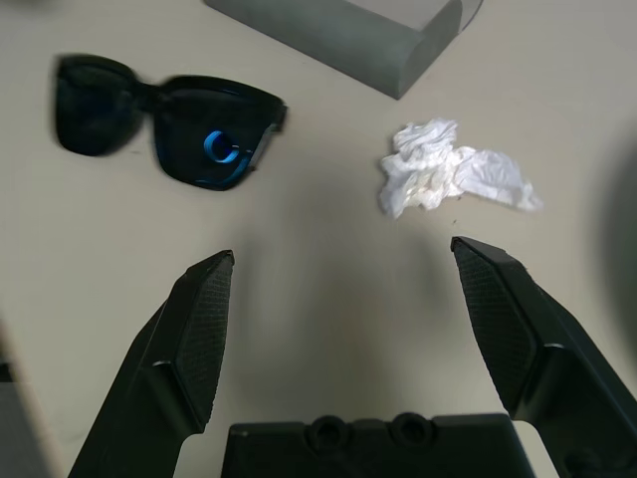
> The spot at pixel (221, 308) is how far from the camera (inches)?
The depth of the spot at pixel (221, 308) is 4.5 in.
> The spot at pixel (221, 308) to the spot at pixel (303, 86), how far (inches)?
The distance of the spot at pixel (221, 308) from the spot at pixel (303, 86) is about 5.7 in.
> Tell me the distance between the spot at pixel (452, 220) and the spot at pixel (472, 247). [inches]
A string stretched from the spot at pixel (452, 220) to the spot at pixel (472, 247) would measure 2.6 in.
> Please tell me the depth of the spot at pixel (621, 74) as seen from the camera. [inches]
The distance between the lens and the spot at pixel (621, 74) is 7.6 in.
